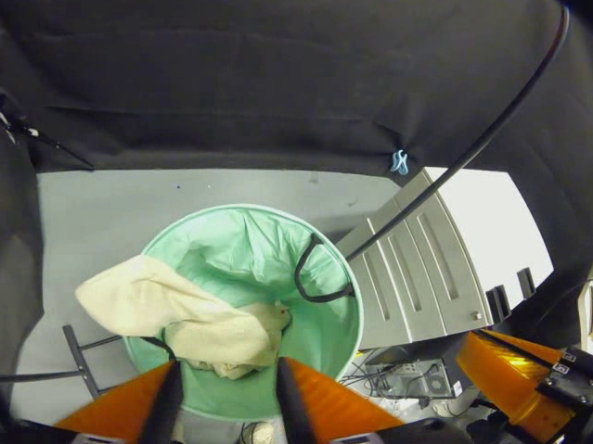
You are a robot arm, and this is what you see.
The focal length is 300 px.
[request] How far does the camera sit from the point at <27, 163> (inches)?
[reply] 27.6 inches
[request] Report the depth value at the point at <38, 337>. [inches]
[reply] 23.3 inches
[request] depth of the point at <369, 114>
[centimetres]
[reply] 97.4 centimetres
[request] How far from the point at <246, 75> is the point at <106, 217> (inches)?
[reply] 28.5 inches
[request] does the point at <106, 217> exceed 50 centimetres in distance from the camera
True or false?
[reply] true
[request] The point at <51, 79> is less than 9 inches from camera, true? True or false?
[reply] false
